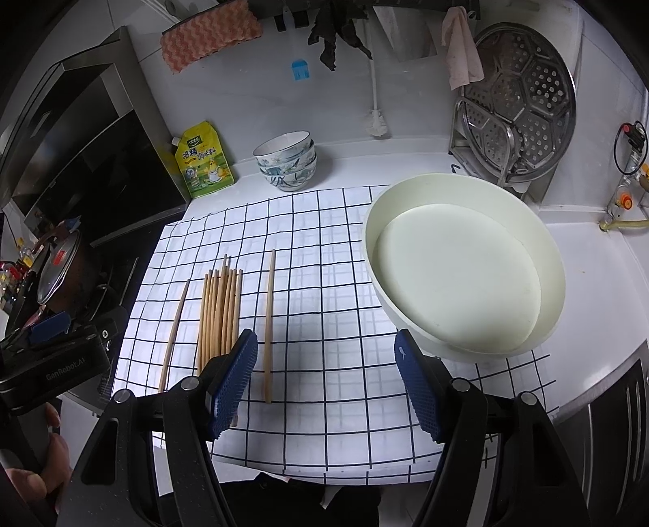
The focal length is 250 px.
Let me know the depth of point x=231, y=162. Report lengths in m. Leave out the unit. 0.545
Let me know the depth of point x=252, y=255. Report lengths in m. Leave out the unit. 0.407
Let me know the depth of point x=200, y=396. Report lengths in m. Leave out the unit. 0.071
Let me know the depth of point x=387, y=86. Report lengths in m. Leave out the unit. 0.406
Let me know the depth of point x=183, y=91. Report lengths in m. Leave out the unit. 0.371
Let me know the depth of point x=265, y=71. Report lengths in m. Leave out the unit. 0.370
